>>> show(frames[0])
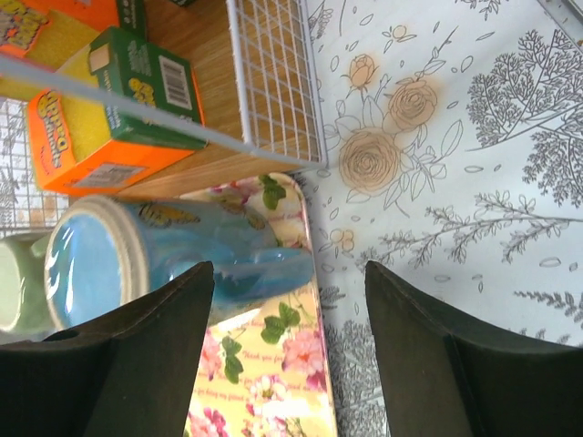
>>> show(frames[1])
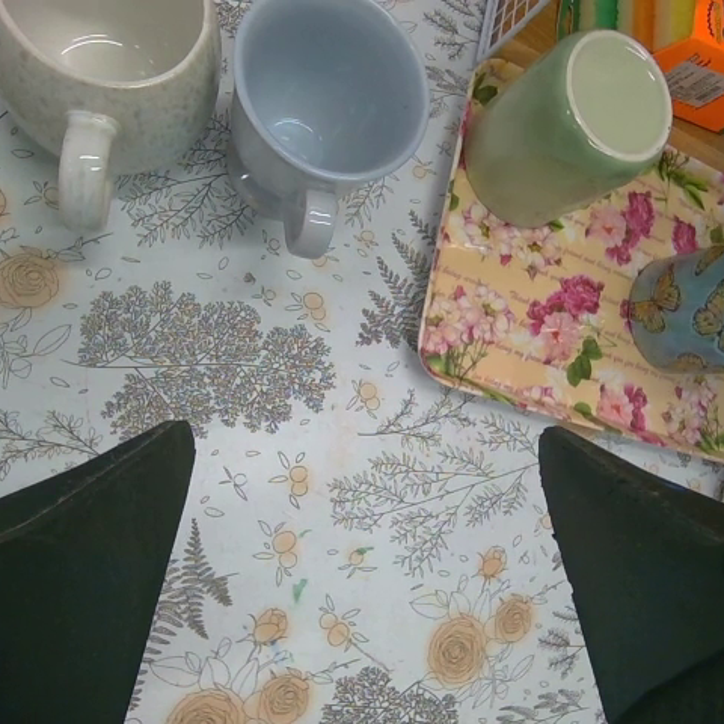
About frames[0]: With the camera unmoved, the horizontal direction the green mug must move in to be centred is right.
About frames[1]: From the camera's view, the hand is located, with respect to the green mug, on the left.
